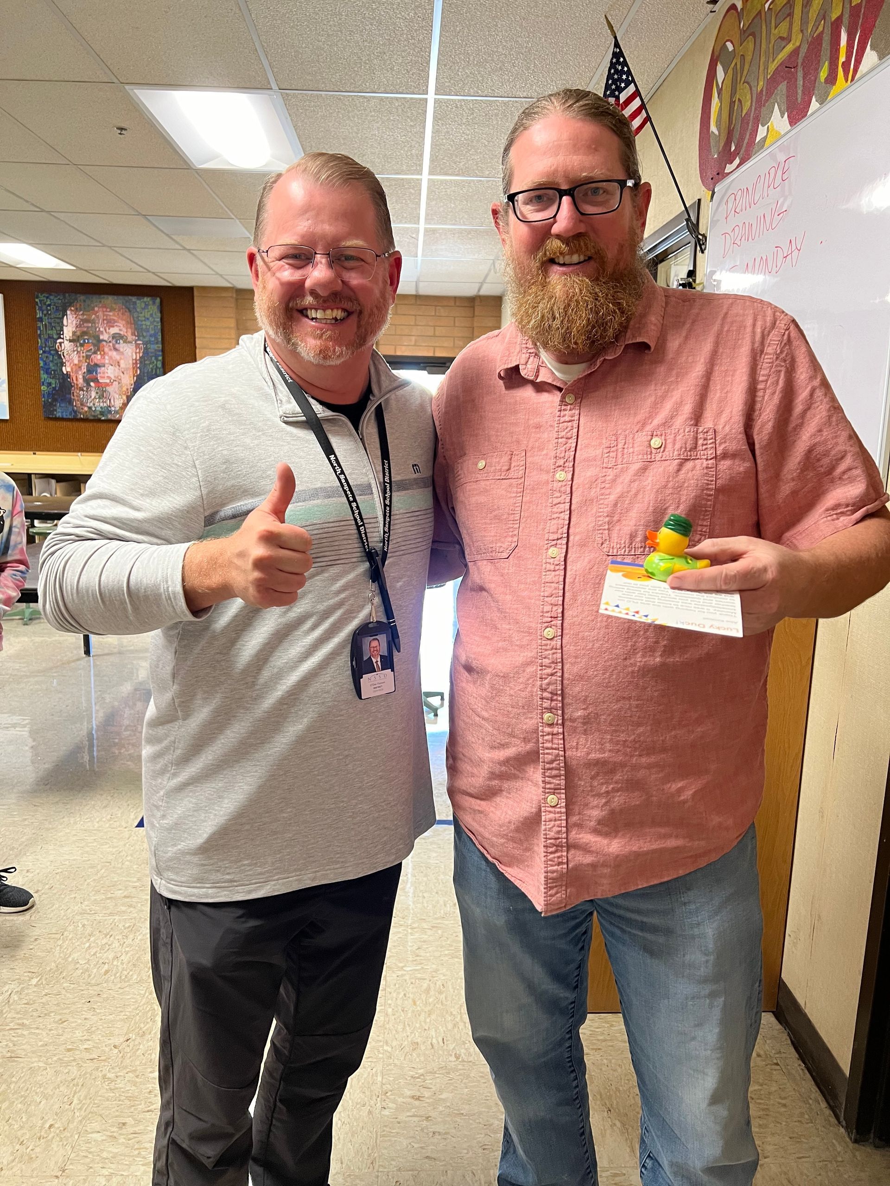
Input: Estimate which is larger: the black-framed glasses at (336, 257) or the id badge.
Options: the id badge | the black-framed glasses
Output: the black-framed glasses
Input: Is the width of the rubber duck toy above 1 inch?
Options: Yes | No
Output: Yes
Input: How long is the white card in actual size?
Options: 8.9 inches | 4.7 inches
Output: 4.7 inches
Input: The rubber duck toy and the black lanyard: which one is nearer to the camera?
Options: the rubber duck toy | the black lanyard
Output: the rubber duck toy
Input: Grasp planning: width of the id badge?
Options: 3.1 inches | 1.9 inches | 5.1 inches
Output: 1.9 inches
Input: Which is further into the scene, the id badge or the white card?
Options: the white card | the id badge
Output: the id badge
